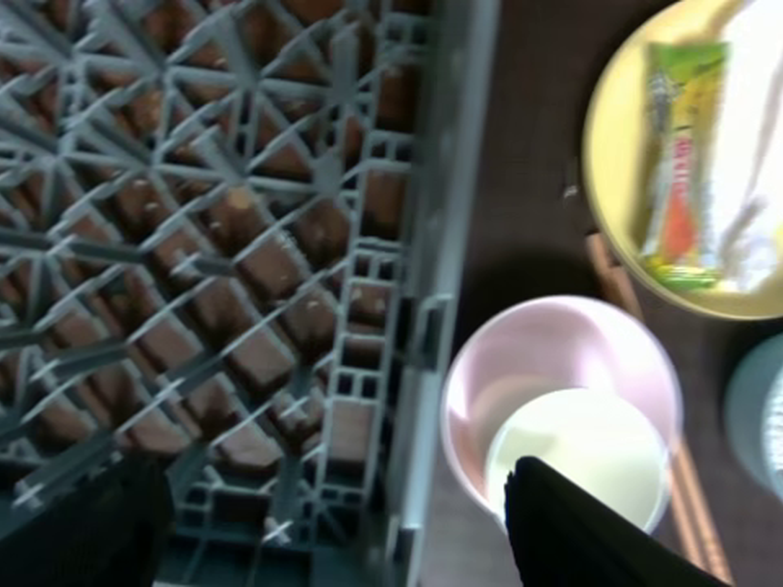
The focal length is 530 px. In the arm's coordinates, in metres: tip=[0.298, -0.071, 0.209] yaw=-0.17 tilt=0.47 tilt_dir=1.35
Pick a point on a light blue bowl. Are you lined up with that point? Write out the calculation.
Light blue bowl: pixel (765, 366)
Where the gripper would land: (324, 358)
Error right in the picture ≈ 0.243 m
Error up in the picture ≈ -0.001 m
Picture right, in the arm's axes = (cos(yaw), sin(yaw)) = (cos(-0.17), sin(-0.17)) = (0.986, -0.169)
Picture up, in the arm's axes = (-sin(yaw), cos(yaw)) = (0.169, 0.986)
Move = error right × picture right + error up × picture up = 0.243 × (0.986, -0.169) + (-0.001) × (0.169, 0.986) = (0.239, -0.042) m
Goal = tip + move = (0.298, -0.071) + (0.239, -0.042) = (0.537, -0.113) m
Distance to move = √(0.239² + (-0.042)²) = 0.243 m
Lined up (within 0.02 m)? 0.243 ≥ 0.02, so no
